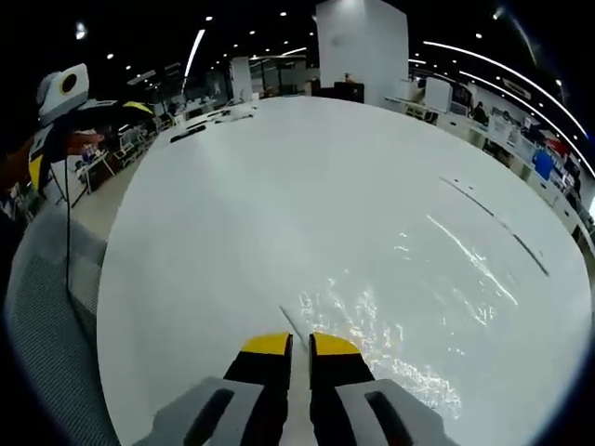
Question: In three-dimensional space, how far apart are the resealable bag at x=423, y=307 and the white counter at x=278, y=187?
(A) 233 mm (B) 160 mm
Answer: A

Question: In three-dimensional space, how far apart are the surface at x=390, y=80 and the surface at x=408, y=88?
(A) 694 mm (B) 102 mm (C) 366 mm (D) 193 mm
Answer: C

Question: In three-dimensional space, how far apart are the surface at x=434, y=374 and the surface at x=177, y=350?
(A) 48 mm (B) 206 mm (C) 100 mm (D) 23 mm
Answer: B

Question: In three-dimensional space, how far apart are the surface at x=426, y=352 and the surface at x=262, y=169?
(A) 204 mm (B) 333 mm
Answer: B

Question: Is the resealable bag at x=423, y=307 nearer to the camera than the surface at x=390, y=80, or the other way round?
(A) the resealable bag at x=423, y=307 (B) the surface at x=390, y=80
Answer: A

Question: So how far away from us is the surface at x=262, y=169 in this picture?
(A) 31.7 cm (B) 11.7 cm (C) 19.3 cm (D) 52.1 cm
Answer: A

